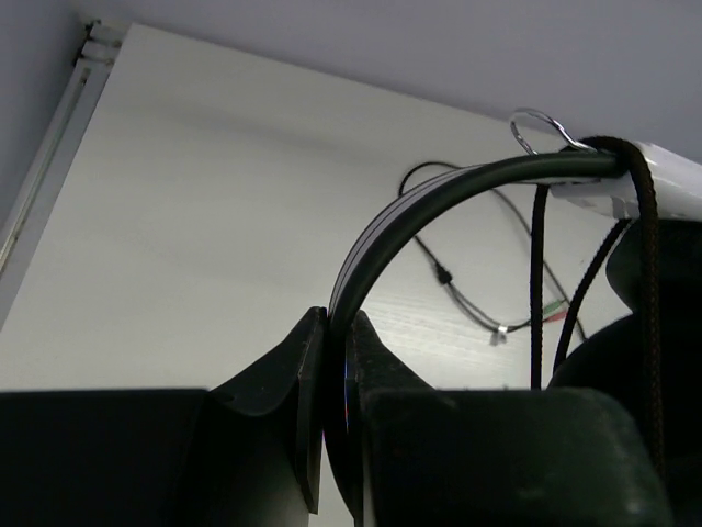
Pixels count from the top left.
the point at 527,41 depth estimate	49.1 centimetres
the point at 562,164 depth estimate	12.5 centimetres
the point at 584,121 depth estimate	59.7 centimetres
